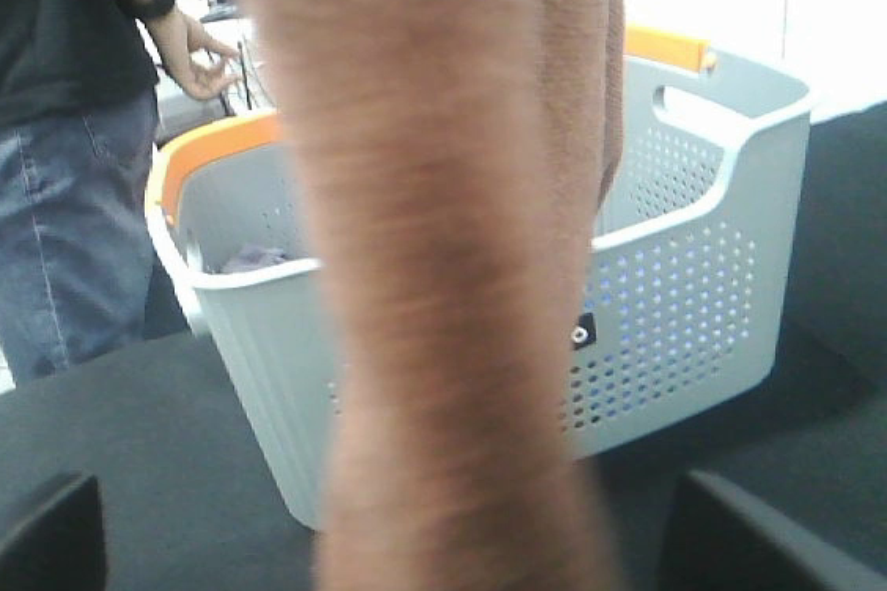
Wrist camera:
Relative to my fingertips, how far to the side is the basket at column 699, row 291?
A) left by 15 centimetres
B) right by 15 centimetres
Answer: B
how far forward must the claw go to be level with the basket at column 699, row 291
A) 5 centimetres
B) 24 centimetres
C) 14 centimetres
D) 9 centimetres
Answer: B
